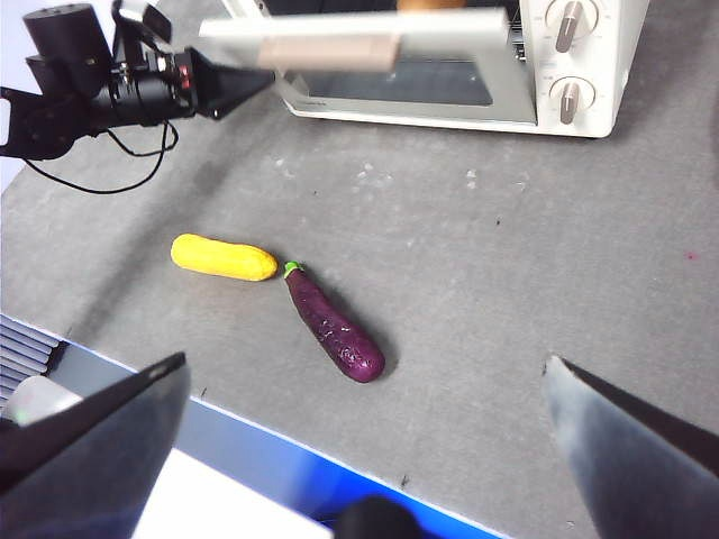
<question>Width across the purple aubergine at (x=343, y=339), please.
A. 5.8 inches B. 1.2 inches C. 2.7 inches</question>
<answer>B</answer>
